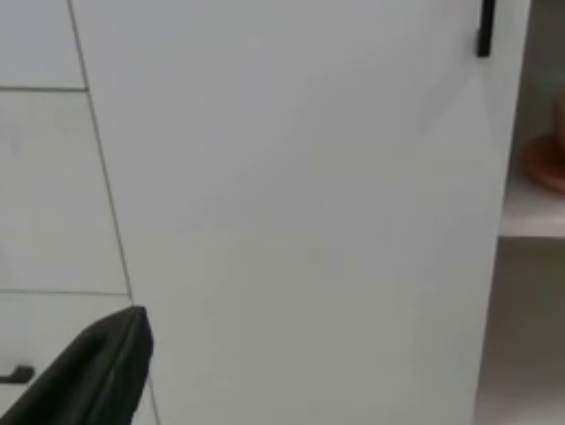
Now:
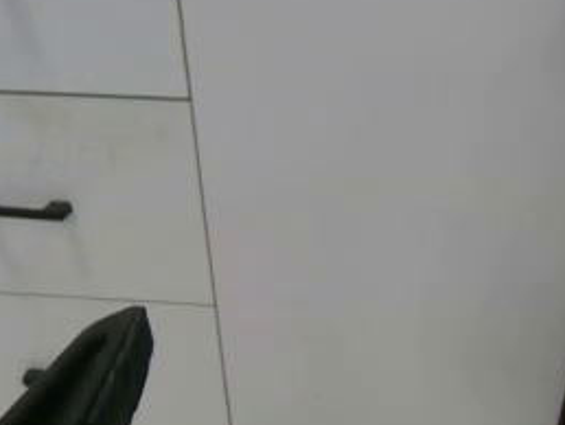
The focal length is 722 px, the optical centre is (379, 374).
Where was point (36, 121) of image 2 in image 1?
out of view
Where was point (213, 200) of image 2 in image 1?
[118, 190]
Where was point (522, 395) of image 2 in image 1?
[437, 373]
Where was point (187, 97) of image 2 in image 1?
[84, 88]
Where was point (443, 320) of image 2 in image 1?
[354, 302]
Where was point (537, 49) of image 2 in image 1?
[420, 33]
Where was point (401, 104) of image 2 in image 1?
[293, 89]
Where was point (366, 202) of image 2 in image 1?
[268, 188]
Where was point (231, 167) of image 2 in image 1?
[132, 157]
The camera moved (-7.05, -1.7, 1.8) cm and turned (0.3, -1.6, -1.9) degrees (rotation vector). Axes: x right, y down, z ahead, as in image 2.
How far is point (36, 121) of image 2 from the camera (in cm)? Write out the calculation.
Same point in image 1: out of view, so can't triangulate
Depth ≈ 67.5 cm
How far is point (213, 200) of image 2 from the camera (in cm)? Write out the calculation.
Same point in image 1: (118, 190)
Lens distortion: small
Corrected for the turn = (118, 190) rotated by (-0.3, 1.6, 1.9) degrees = (147, 188)
Shift in x = 147 - 213 = -66 px
Pixels from centre = 147 - 379 = -232 px
Depth = (focal length · move right - pixels from centre · move ahead) / shift = (722 · (-7.05) - (-232) · 1.8) / (-66) = (-5090.1 - (-417.6)) / (-66) = -4672.5 / (-66) = 70.8 cm
